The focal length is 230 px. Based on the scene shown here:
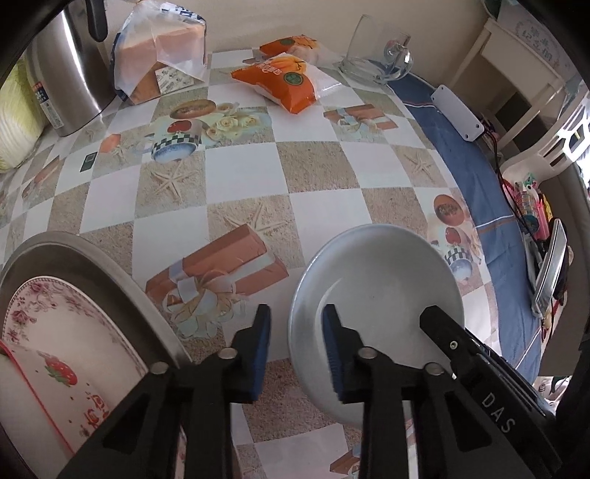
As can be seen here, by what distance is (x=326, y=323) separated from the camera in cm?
10.6

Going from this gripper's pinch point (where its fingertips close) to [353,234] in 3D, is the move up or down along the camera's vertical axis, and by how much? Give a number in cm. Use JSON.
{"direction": "up", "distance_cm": 4.5}

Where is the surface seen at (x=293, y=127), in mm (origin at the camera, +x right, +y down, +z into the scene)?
(-1, -130, 208)

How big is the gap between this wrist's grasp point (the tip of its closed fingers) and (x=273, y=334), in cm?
3.0

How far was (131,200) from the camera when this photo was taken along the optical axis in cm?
15.7

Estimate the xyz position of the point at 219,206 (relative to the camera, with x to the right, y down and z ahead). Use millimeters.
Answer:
(-59, -37, 169)

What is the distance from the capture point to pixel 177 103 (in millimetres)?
200

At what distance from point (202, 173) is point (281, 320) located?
137 millimetres

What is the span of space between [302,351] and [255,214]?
10.7 cm

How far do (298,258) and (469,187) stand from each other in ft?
0.89

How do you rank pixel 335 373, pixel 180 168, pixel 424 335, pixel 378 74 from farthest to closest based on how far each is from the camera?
pixel 378 74 → pixel 180 168 → pixel 424 335 → pixel 335 373

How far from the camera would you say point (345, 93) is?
24.9 cm

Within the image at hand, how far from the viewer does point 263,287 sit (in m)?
0.16

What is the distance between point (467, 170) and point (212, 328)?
0.38 metres

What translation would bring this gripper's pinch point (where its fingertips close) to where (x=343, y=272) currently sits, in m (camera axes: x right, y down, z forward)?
(0.031, -0.023, 0.007)

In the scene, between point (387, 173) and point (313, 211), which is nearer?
point (313, 211)

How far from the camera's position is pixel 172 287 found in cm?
14.4

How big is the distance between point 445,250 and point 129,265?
28.7cm

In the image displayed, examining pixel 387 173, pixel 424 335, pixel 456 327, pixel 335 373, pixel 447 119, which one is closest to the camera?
pixel 335 373

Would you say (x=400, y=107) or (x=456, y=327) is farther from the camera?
(x=400, y=107)

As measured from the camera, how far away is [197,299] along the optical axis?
145 mm

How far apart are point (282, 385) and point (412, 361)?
0.09 m

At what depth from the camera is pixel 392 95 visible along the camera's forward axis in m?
0.28

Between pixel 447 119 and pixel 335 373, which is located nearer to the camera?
pixel 335 373

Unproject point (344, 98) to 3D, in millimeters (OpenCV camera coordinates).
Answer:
(67, -204, 243)

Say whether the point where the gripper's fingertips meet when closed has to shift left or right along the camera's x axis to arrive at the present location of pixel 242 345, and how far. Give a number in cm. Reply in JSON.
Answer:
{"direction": "left", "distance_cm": 2.0}

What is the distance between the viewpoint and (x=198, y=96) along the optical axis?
0.682ft
